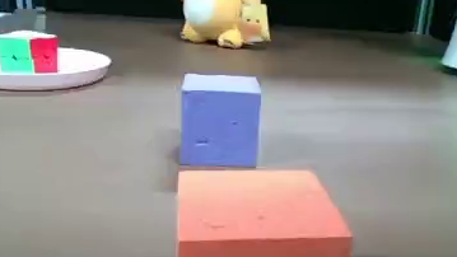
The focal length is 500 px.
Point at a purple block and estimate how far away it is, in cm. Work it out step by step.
Location: (219, 104)
Endpoints: (183, 119), (259, 121)
Apparent size = sqrt((259 - 183)^2 + (121 - 119)^2) = 76 px
True size: about 5.8 cm
Depth = focal length * true size / apparent size = 500 * 5.8 / 76 = 38.2 cm
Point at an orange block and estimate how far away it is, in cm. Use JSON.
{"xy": [264, 238], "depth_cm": 16.7}
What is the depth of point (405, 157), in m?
0.45
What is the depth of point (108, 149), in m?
0.41
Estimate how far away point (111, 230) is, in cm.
28.5
